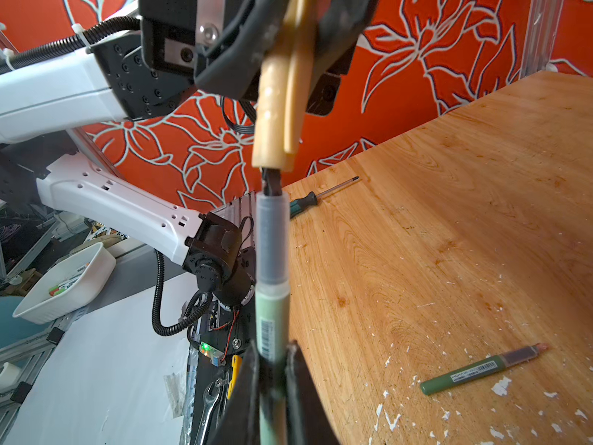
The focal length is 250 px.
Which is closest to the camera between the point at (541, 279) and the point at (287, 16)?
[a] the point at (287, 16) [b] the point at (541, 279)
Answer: a
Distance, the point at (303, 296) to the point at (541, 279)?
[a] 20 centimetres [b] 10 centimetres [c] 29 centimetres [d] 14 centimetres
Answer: c
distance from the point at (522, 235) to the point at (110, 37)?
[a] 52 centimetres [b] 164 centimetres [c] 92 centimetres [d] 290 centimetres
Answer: a
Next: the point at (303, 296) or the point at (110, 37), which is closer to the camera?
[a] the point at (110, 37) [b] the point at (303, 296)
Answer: a
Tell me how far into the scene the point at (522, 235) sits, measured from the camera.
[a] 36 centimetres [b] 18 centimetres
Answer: a
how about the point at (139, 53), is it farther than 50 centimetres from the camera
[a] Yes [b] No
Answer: b
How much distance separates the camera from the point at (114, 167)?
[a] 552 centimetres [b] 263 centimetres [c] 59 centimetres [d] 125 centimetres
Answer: c
